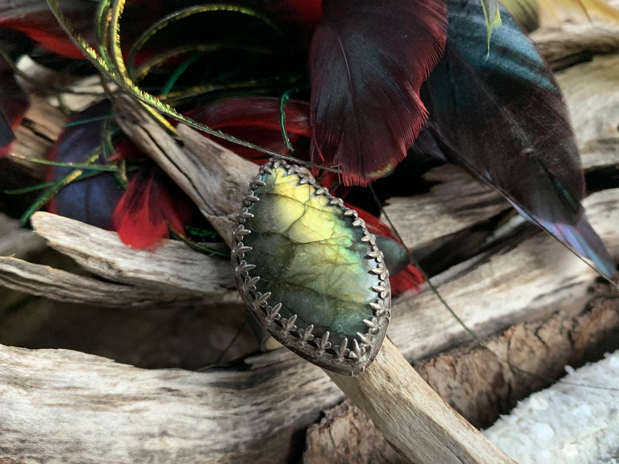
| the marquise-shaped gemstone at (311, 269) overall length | 3.4cm. |
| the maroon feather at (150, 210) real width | 1.2cm. |
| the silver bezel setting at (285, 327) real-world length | 3.3cm. |
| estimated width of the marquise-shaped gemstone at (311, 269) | 2.1cm. |
